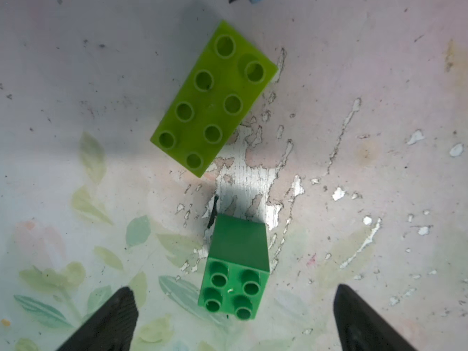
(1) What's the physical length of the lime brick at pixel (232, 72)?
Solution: 63 mm
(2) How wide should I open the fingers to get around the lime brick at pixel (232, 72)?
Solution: 31 mm
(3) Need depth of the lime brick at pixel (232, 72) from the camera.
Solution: 107 mm
